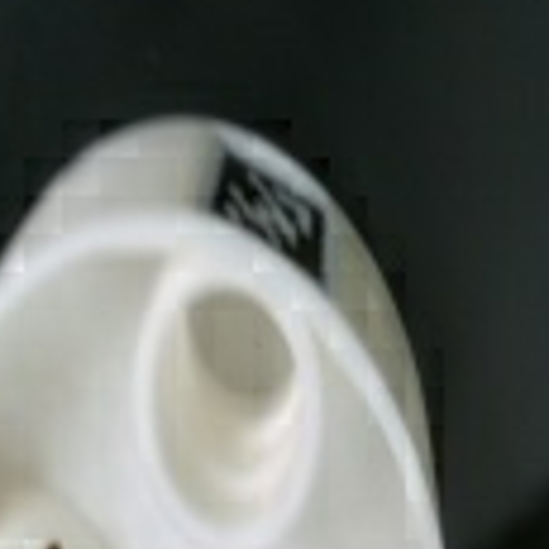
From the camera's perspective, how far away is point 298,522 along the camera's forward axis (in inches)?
6.36

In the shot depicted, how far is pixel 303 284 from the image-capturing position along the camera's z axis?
0.430ft

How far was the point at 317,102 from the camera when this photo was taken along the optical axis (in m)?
0.15

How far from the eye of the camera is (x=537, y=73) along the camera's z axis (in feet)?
0.48

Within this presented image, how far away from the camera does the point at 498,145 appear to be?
151 millimetres

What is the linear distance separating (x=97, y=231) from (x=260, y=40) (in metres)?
0.04

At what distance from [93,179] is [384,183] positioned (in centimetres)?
5.7

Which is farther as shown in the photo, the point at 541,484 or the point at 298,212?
the point at 541,484

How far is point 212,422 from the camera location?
163 mm

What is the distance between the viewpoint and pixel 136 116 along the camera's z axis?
6.12 inches

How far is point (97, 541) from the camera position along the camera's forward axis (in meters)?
0.16

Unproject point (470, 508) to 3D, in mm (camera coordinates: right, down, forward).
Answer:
(44, 30, 168)

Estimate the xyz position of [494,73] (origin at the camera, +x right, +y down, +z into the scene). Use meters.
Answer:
(0.044, -0.023, 0.148)

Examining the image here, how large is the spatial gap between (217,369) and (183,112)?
3.2 centimetres

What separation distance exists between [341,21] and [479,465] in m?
0.06

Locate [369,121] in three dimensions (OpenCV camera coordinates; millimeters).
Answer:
(19, -18, 152)

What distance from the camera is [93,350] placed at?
0.15 meters

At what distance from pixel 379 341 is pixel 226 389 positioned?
0.118 feet

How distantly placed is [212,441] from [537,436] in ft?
0.23
